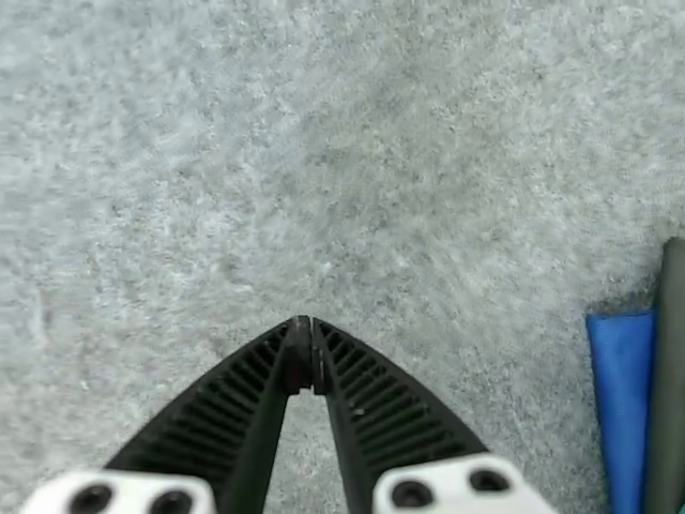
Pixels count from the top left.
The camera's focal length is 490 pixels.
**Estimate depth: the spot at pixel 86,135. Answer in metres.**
0.195m

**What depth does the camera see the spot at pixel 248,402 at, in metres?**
0.097m

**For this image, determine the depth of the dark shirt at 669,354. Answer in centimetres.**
20.2cm

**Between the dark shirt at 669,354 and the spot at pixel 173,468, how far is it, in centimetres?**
20.7cm

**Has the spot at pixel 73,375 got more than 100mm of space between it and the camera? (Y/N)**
Y

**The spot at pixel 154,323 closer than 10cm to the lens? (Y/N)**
N

